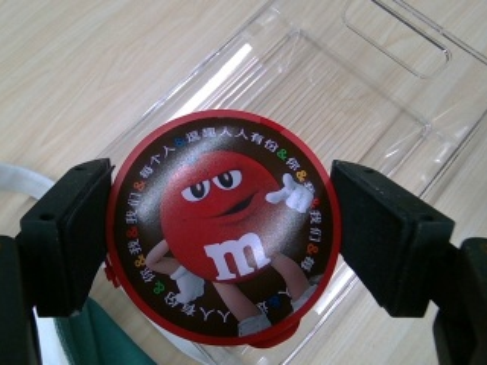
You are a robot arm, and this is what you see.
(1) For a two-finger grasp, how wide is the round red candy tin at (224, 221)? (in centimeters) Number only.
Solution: 5.8
